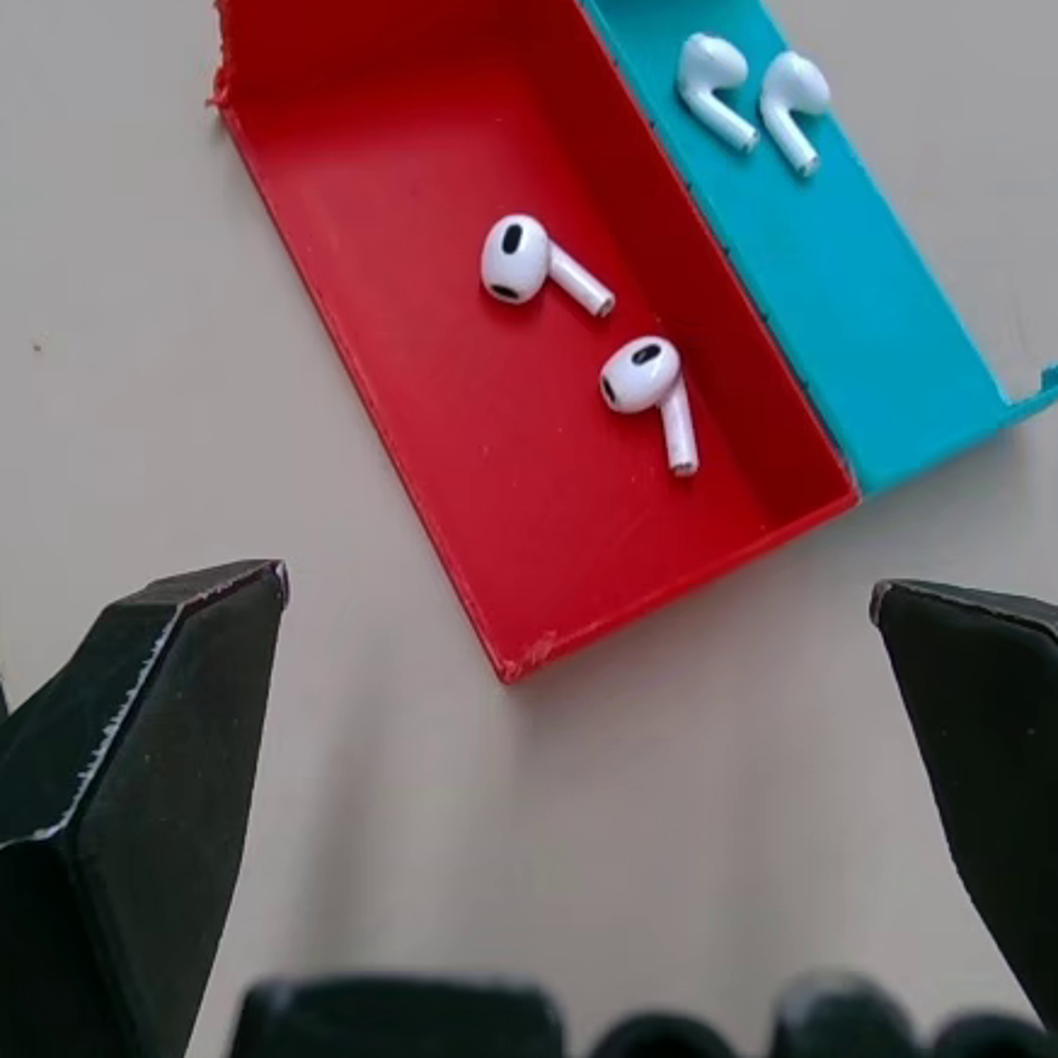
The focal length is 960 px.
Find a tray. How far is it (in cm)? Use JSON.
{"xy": [405, 107], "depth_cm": 22.0}
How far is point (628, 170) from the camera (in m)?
0.207
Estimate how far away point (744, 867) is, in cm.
18.6
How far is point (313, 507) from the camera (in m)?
0.192
